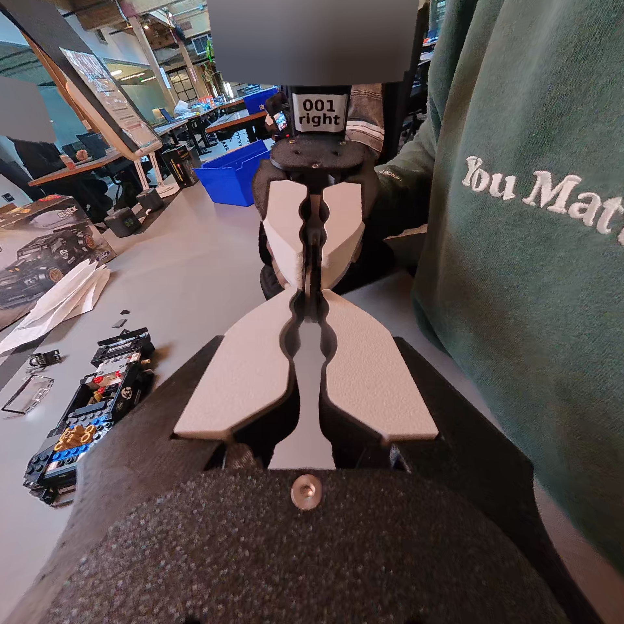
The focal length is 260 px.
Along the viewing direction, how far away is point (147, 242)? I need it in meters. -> 0.647 m
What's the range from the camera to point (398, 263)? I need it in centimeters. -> 35.3 cm
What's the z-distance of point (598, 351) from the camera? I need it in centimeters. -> 10.5 cm
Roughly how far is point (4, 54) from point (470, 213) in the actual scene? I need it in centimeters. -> 749.8 cm
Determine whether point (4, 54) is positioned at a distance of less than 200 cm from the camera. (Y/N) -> N
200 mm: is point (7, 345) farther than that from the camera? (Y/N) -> Y
